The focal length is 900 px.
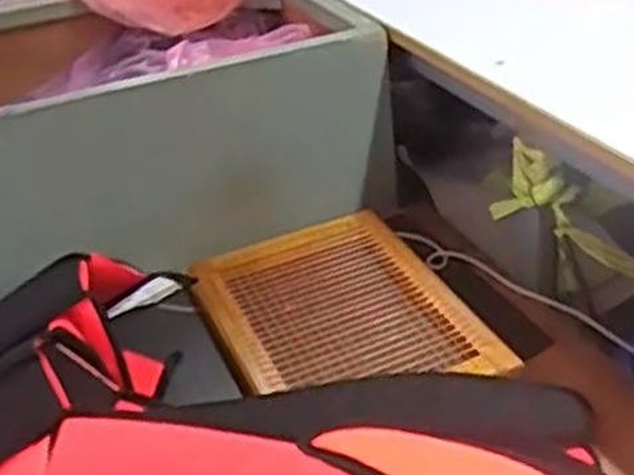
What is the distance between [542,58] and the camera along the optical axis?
120.6cm

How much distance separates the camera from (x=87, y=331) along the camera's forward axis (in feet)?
2.579

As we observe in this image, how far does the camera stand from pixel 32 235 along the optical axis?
0.980 m

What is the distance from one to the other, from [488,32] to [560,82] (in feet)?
0.408

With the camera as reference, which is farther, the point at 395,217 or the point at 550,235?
the point at 395,217

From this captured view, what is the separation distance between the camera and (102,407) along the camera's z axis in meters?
0.719

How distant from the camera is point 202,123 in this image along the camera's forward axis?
0.949 meters

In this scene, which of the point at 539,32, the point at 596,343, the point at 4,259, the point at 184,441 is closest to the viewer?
the point at 184,441

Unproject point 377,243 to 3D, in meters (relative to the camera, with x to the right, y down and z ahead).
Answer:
(0.069, 0.007, 1.024)

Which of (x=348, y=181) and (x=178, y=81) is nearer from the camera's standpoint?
(x=178, y=81)

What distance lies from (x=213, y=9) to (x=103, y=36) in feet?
0.489

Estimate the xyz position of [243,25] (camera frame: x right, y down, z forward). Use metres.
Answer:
(-0.101, -0.295, 1.247)

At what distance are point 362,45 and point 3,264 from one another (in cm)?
45.7

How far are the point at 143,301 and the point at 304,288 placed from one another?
6.84 inches

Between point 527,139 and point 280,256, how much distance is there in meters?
0.313

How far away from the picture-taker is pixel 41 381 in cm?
73.5

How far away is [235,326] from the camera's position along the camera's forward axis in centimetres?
91.4

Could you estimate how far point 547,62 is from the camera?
1204 millimetres

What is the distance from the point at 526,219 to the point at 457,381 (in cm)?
30.5

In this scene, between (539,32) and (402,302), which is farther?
(539,32)

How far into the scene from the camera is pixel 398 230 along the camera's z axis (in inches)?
42.07

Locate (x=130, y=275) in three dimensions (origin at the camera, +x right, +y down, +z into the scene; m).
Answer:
(-0.171, 0.034, 0.848)

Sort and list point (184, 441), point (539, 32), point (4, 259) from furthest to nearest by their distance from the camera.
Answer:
point (539, 32) > point (4, 259) > point (184, 441)
